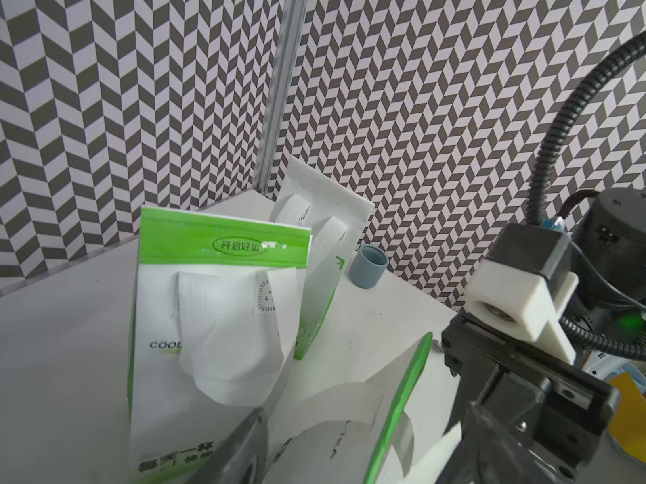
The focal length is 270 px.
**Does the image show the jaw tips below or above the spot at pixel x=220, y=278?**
Below.

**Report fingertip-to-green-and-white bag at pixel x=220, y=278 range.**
143 mm.

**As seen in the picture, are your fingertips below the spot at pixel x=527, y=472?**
No.

